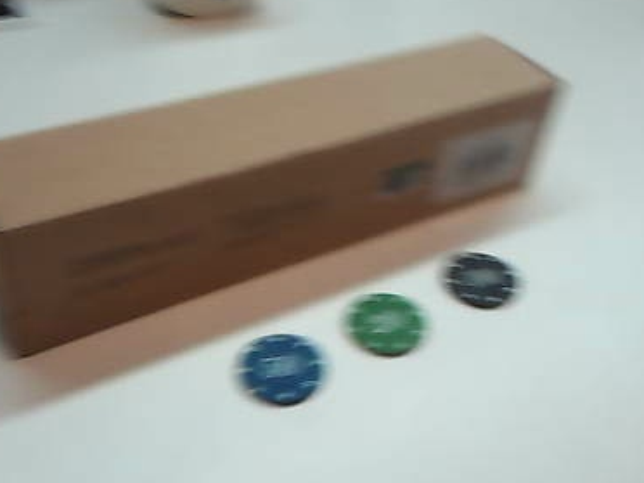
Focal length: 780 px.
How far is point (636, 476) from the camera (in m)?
0.318
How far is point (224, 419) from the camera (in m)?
0.322
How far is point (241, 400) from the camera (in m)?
0.329
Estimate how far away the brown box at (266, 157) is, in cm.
37.7
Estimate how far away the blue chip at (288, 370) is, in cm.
34.5
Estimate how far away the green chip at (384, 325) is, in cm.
36.6
